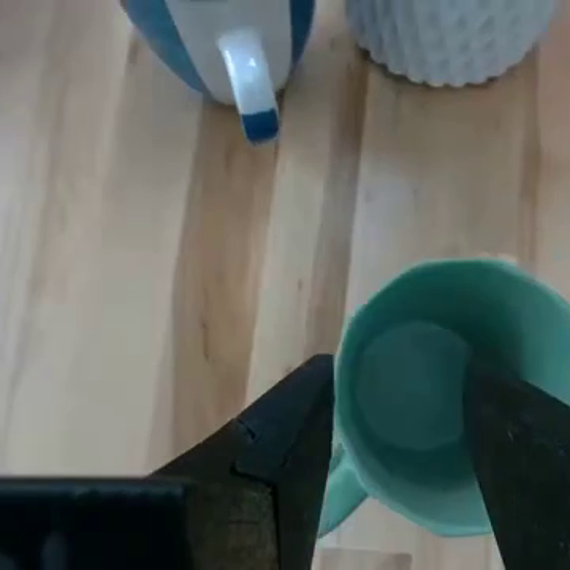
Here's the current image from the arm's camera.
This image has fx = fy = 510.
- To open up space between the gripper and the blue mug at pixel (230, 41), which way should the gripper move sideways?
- right
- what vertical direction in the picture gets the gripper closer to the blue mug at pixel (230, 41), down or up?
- up
